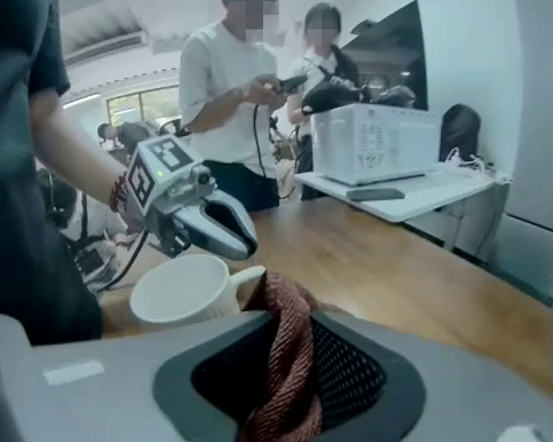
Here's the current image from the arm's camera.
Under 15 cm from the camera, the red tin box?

I can't find the red tin box in this picture.

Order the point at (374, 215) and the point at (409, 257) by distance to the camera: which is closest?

The point at (409, 257).

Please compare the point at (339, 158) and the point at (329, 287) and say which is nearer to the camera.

The point at (329, 287).

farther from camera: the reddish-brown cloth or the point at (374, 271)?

The point at (374, 271).

